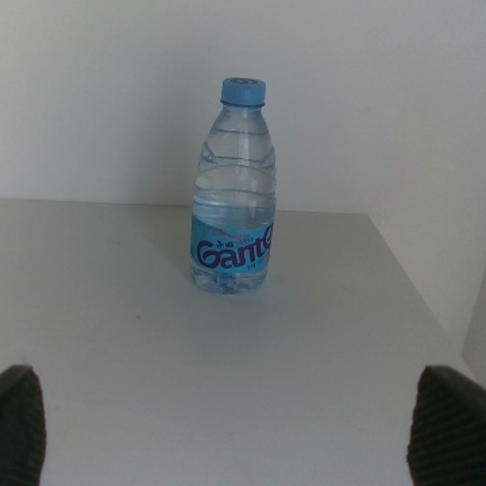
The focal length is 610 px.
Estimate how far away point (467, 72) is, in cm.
62.0
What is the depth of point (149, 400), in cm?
38.8
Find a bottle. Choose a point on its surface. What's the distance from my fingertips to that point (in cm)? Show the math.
Where the fingertips would meet: pixel (233, 404), depth ≈ 11.9 cm
Bottle: pixel (234, 189), depth ≈ 47.2 cm
Ahead = object depth - fingertip depth = 47.2 - 11.9 = 35.3 cm
Right of the fingertips ≈ 2.0 cm
Down from the fingertips ≈ -7.2 cm
Straight-line distance = √(ahead² + right² + down²) = √(35.3² + 2.0² + (-7.2)²) = 36.1 cm
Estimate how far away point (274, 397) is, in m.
0.400
